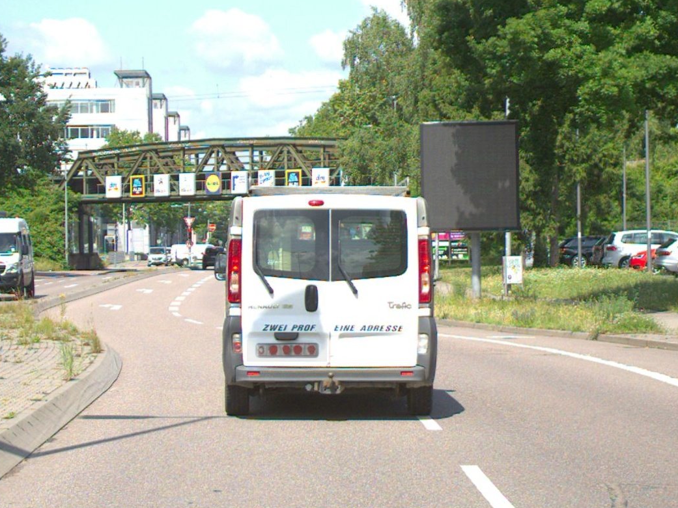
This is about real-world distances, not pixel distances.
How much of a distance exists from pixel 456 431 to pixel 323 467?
3165mm

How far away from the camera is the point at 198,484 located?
14174 millimetres

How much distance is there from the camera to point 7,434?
15940 millimetres

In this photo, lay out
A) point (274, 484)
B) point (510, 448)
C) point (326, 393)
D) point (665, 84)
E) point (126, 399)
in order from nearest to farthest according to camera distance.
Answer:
point (274, 484), point (510, 448), point (326, 393), point (126, 399), point (665, 84)

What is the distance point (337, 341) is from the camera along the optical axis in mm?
18544

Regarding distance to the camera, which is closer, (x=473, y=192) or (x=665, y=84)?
(x=665, y=84)

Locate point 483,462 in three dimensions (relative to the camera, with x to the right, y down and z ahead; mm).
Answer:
(1032, 1480, 15925)

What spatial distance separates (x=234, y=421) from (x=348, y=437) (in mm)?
1686

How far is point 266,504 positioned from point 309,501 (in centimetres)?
30

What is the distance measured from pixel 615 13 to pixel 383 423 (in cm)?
2916

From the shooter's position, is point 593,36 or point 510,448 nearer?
point 510,448

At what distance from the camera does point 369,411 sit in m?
20.8

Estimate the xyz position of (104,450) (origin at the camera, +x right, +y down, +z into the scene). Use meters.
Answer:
(-1.76, 1.46, 16.66)

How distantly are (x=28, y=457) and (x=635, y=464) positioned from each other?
169 inches

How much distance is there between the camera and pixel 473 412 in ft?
68.4

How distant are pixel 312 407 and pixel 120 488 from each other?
23.8 ft

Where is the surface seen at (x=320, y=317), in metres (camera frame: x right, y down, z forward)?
(-0.16, 0.53, 18.59)

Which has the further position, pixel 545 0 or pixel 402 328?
pixel 545 0

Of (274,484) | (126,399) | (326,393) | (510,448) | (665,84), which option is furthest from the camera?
(665,84)

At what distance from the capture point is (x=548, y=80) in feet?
175

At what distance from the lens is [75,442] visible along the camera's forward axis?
679 inches

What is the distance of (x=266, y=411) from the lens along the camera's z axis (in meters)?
20.3

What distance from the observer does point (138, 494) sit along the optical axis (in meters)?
13.7
